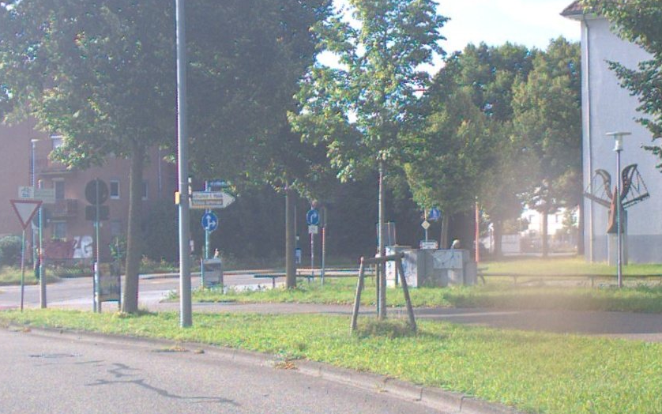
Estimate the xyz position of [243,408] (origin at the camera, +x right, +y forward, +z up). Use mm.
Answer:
(-830, 12140, -1827)

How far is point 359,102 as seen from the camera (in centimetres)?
1918

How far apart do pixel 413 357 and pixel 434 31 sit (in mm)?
5598

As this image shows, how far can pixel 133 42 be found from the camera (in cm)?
2421

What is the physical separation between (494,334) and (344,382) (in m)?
5.06

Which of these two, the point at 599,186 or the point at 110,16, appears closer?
the point at 110,16

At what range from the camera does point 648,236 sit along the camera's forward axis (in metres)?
59.1

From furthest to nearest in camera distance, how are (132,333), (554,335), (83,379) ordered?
(132,333) > (554,335) > (83,379)

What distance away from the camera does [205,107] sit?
25744 millimetres

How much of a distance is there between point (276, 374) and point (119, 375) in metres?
1.93

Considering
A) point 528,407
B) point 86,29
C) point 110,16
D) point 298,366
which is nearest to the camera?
point 528,407

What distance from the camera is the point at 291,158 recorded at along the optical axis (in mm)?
39362

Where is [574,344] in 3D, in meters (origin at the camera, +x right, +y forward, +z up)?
(3.36, 17.38, -1.79)

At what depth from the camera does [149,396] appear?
1329 cm

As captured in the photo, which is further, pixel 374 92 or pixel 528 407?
pixel 374 92

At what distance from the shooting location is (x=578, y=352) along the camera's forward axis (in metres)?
16.3

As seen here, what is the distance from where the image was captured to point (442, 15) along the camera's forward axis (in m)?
19.2

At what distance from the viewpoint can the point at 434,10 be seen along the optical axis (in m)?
19.7

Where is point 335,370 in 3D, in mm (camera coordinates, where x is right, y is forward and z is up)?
(59, 15453, -1886)

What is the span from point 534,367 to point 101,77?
43.8 feet

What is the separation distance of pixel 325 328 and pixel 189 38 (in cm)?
796

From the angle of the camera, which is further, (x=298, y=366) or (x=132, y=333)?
(x=132, y=333)

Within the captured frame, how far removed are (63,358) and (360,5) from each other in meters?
6.55
